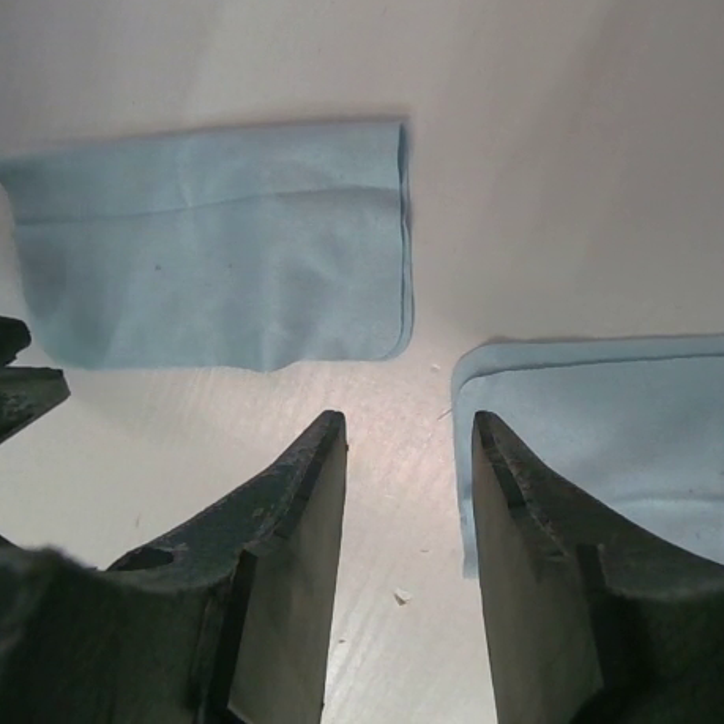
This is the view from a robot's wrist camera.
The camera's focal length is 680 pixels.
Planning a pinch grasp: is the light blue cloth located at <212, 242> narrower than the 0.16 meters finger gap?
Yep.
